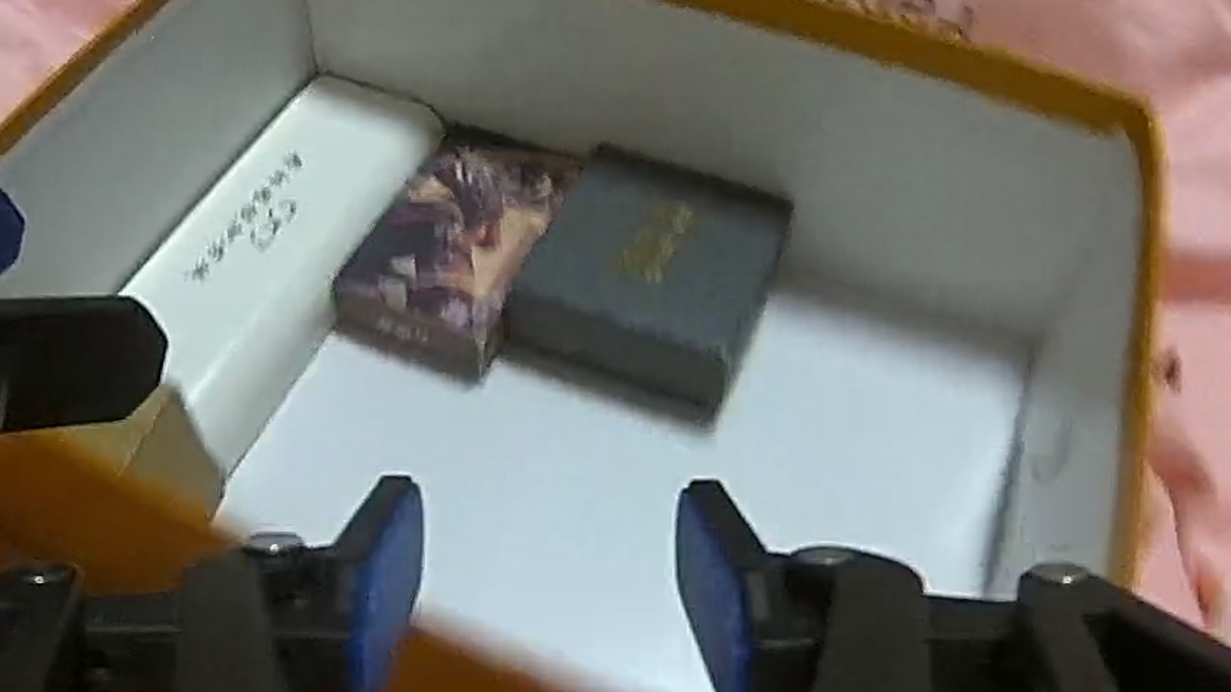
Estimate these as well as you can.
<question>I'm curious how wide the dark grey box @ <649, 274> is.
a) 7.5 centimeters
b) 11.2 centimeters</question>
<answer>a) 7.5 centimeters</answer>
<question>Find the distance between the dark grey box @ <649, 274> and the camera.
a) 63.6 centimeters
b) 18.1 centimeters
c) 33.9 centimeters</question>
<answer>c) 33.9 centimeters</answer>
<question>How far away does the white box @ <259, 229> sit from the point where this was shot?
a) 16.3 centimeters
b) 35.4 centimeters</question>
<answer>b) 35.4 centimeters</answer>
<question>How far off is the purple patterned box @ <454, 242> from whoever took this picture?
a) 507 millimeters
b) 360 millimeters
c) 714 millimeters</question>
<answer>b) 360 millimeters</answer>
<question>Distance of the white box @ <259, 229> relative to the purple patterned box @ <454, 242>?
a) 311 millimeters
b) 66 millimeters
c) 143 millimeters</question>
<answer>b) 66 millimeters</answer>
